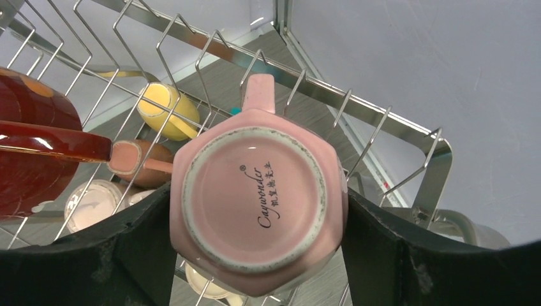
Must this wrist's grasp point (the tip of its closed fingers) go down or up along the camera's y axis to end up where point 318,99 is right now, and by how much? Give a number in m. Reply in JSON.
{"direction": "up", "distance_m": 0.058}

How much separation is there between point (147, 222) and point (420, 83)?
36.8 cm

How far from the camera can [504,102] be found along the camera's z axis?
26.3cm

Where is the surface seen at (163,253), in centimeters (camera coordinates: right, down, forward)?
(-3.8, 3.6, 10.1)

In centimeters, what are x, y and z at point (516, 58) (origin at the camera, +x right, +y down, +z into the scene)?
(21.3, -8.4, 23.3)

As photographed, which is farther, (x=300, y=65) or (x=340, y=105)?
(x=300, y=65)

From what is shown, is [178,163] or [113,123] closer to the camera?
[178,163]

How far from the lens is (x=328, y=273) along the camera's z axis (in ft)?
1.67

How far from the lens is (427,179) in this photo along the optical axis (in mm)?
181

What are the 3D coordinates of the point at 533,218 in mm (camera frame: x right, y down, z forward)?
(293, 68, 301)

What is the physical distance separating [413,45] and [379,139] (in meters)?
0.21

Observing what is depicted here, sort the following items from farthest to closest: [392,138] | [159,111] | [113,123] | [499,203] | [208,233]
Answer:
[113,123] → [392,138] → [159,111] → [499,203] → [208,233]

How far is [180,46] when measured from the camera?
1.785 feet

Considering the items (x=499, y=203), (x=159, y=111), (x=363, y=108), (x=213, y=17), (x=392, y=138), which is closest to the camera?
(x=363, y=108)

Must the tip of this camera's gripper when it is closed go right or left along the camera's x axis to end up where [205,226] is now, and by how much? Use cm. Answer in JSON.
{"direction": "left", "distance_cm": 1.8}

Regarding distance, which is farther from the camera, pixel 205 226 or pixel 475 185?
pixel 475 185

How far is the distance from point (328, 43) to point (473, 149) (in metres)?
0.30

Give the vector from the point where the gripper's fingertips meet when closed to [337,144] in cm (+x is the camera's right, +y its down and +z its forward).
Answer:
(14.4, -4.2, 40.2)

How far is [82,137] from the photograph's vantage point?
6.69 inches

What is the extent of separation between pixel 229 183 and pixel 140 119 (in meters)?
0.55

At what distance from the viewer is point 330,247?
9.5 cm

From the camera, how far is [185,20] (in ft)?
1.63

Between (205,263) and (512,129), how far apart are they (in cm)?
32.4

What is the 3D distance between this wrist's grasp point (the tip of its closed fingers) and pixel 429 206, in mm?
108

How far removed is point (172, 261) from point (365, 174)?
0.48 metres

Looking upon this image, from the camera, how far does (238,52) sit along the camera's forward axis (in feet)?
0.62

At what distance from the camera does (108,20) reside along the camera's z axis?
42.5 cm
